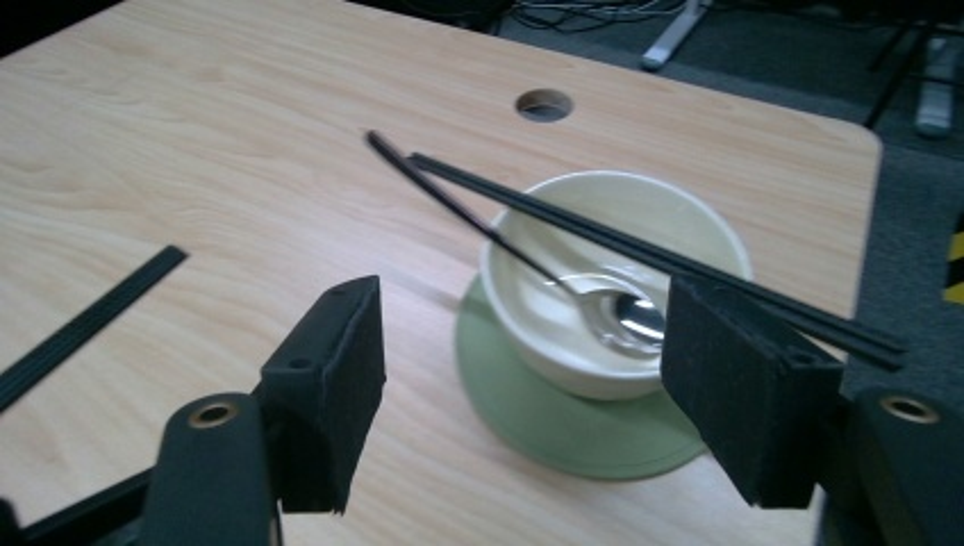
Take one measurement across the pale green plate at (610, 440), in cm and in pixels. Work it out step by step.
Physical size ≈ 12.5 cm
Opposite edges: (458, 341), (669, 468)
Apparent size = √((669 − 458)² + (468 − 341)²) = 246 px
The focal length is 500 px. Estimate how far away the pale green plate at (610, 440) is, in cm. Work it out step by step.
Depth = focal length × physical size ÷ apparent size = 500 × 12.5 ÷ 246 = 25.4 cm
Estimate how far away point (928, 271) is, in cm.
106.9
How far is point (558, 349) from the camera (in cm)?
26.0
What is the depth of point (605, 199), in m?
0.271
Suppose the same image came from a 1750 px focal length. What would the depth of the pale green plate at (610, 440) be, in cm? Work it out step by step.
Depth = focal length × physical size ÷ apparent size = 1750 × 12.5 ÷ 246 = 88.9 cm
